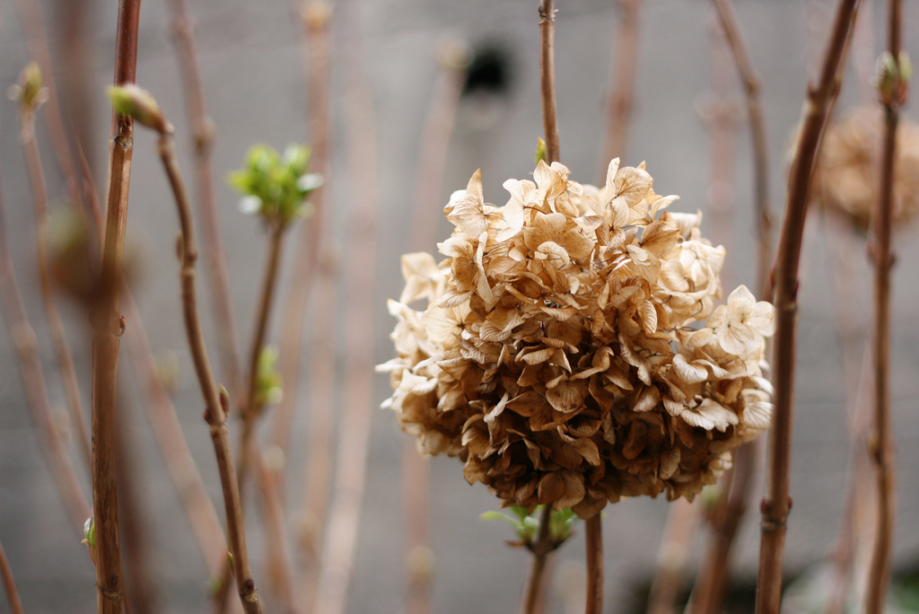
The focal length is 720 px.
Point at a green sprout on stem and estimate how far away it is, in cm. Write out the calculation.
Position in the image: (275, 184)
Endpoints: (230, 182), (321, 184)
Size in pixels = √((321 - 230)² + (184 - 182)²) = 91 px
True size ≈ 4.5 cm
Depth = focal length · true size / size in pixels = 720 · 4.5 / 91 = 35.6 cm
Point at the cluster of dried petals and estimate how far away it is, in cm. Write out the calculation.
Position in the image: (577, 345)
Endpoints: (392, 301), (767, 394)
Size in pixels = √((767 - 392)² + (394 - 301)²) = 386 px
True size ≈ 13.5 cm
Depth = focal length · true size / size in pixels = 720 · 13.5 / 386 = 25.2 cm
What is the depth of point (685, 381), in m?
0.247
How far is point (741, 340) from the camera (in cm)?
25.3
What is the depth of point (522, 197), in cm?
25.3
